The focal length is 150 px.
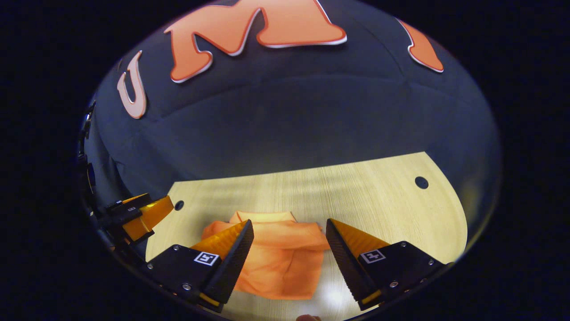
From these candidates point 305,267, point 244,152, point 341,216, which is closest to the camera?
point 305,267

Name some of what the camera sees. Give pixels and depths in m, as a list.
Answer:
- desk [378, 196]: 0.306 m

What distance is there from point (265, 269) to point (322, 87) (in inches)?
18.10

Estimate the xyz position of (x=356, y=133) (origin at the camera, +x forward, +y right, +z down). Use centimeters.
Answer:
(35.0, 19.4, -9.5)

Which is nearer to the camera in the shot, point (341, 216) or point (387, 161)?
point (341, 216)

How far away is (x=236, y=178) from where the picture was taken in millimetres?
482

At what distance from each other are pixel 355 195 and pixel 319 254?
0.188 meters

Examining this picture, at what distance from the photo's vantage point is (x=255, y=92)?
270 mm

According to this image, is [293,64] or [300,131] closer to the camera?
[293,64]

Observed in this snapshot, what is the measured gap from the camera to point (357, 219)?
27.6cm

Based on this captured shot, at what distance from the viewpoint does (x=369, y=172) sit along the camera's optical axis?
37.9 cm

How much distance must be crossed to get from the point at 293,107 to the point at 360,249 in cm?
31.5

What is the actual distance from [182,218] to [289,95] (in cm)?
54.1

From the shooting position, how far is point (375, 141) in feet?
1.207

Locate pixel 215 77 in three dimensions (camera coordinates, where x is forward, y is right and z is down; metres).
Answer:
(0.231, -0.155, -0.217)

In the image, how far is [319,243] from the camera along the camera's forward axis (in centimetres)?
25.1

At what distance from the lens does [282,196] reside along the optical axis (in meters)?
0.383

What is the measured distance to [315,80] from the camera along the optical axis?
0.252 metres
